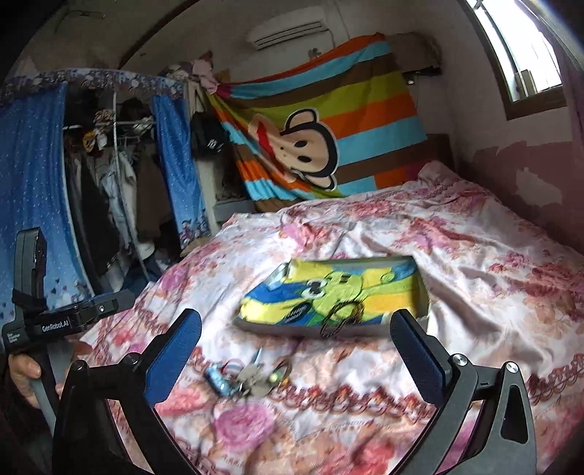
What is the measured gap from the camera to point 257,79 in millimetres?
1428

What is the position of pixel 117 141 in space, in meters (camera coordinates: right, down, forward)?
(-1.103, -0.658, 0.959)

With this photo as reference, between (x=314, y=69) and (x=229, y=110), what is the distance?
29.83 inches

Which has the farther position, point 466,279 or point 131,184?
point 131,184

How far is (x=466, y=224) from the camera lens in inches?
28.63

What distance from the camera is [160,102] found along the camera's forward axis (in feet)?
3.500

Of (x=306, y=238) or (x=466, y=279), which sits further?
(x=306, y=238)

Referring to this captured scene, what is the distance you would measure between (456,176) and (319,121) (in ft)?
3.487

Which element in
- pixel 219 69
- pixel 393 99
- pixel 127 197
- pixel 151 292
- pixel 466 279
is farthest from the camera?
pixel 219 69

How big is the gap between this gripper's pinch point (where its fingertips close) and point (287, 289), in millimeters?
419

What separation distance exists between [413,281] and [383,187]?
134.4 centimetres

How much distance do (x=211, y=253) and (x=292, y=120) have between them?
1299 mm

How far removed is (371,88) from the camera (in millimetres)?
1350

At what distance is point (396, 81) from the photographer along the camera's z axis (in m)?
1.261

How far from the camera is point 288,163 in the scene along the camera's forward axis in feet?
5.319

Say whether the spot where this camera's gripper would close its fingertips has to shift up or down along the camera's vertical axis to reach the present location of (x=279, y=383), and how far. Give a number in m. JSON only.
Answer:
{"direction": "down", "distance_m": 0.158}

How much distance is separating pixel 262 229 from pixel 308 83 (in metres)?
1.339

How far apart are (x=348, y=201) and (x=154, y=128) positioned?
138.9 centimetres

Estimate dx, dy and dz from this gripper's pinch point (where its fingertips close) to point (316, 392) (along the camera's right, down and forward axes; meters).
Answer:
(0.031, 0.167, 0.135)

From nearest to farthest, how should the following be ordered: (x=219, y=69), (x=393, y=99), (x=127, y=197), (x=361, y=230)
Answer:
(x=361, y=230) < (x=127, y=197) < (x=393, y=99) < (x=219, y=69)

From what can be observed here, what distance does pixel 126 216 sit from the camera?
1008mm

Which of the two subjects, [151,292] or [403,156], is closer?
[151,292]

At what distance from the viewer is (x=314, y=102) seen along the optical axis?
1.452m

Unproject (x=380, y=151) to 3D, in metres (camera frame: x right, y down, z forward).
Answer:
(0.660, -0.725, 1.506)

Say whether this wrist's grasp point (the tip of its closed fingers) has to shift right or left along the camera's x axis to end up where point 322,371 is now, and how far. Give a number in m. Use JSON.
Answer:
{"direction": "right", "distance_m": 0.041}

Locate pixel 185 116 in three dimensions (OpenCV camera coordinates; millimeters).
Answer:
(-752, -903, 1239)

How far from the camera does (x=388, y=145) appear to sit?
1469 millimetres
